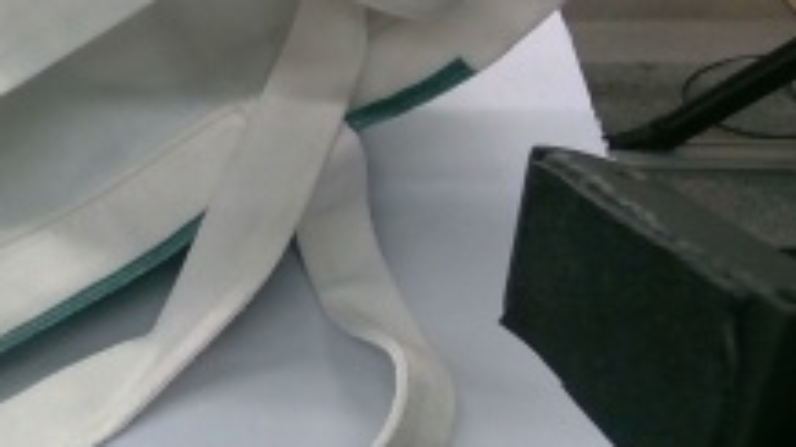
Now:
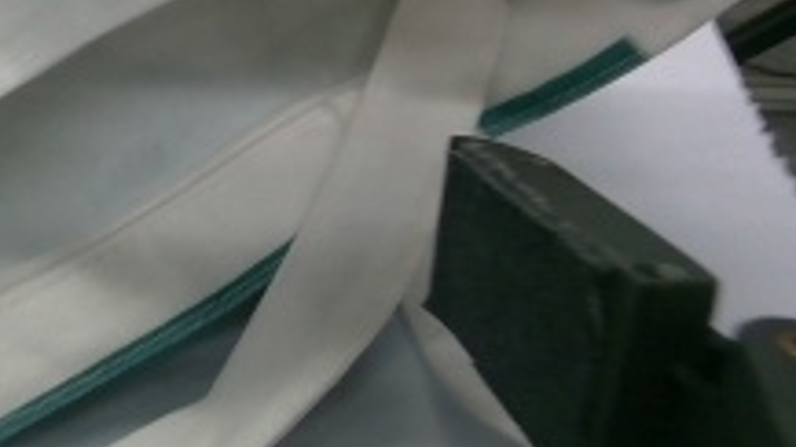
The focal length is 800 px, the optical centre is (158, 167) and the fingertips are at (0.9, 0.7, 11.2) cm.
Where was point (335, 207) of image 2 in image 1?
[238, 181]
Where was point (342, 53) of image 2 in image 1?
[254, 73]
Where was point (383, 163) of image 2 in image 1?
[272, 148]
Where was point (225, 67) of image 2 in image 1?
[163, 86]
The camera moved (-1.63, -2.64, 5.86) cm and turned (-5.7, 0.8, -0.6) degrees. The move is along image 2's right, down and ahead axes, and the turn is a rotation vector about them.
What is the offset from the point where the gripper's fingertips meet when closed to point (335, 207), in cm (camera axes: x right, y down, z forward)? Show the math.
Same point in image 1: (238, 181)
Lens distortion: small
Without the rotation = (238, 181) rotated by (5.7, -0.8, 0.6) degrees = (227, 102)
Shift in x = 227 - 335 = -108 px
Pixels from centre = 227 - 158 = 69 px
Depth = (focal length * move right - pixels from centre * move ahead) / shift = (800 * (-1.63) - 69 * 5.86) / (-108) = (-1304 - 404.34) / (-108) = -1708.34 / (-108) = 15.8 cm
Right of the camera = (x - centre x) * depth / focal length = (335 - 158) * 15.8 / 800 = 3.5 cm
Down from the camera = (y - centre y) * depth / focal length = (207 - 167) * 15.8 / 800 = 0.8 cm
From the fingertips = (right, down, depth) - fingertips = (3.5, 0.8, 15.8) - (0.9, 0.7, 11.2) = (2.6, 0.1, 4.6) cm
If I closed now, would that point be between the fingertips? no
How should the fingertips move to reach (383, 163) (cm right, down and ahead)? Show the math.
Same point in image 1: (272, 148)
Lens distortion: small
Without the rotation = (272, 148) rotated by (5.7, -0.8, 0.6) degrees = (262, 69)
Shift in x = 262 - 383 = -121 px
Pixels from centre = 262 - 158 = 104 px
Depth = (focal length * move right - pixels from centre * move ahead) / shift = (800 * (-1.63) - 104 * 5.86) / (-121) = (-1304 - 609.44) / (-121) = -1913.44 / (-121) = 15.8 cm
Right of the camera = (x - centre x) * depth / focal length = (383 - 158) * 15.8 / 800 = 4.4 cm
Down from the camera = (y - centre y) * depth / focal length = (163 - 167) * 15.8 / 800 = -0.1 cm
From the fingertips = (right, down, depth) - fingertips = (4.4, -0.1, 15.8) - (0.9, 0.7, 11.2) = (3.5, -0.8, 4.6) cm
If I closed now, would that point be between the fingertips? no
